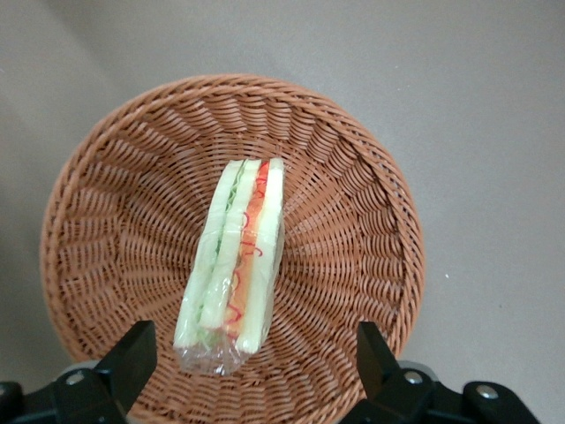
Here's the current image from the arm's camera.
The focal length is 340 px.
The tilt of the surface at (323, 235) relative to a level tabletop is 3°.
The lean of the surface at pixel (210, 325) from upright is 61°.
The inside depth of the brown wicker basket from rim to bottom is 4.6 cm.
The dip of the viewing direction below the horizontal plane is 83°.
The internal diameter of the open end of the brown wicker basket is 26.5 cm.
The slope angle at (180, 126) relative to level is 62°.
